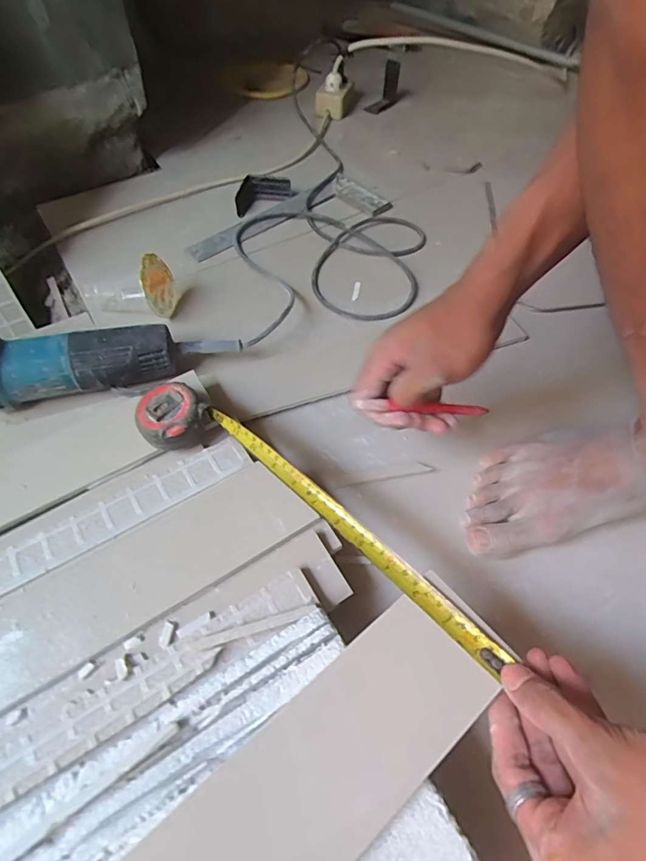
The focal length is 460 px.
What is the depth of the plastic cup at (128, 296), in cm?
58.4
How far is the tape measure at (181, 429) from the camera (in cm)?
37.0
